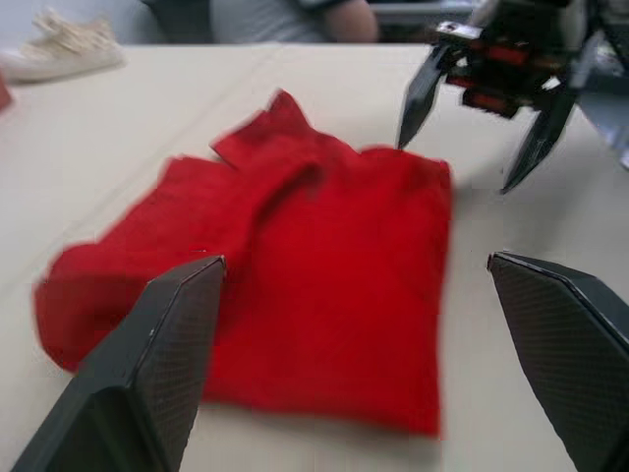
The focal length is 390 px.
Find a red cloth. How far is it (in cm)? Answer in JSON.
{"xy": [330, 231], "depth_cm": 24.4}
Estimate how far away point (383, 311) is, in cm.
19.0
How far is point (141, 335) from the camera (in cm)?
6.2
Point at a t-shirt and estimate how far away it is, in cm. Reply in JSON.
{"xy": [239, 20], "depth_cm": 89.2}
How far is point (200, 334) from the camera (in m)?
0.079
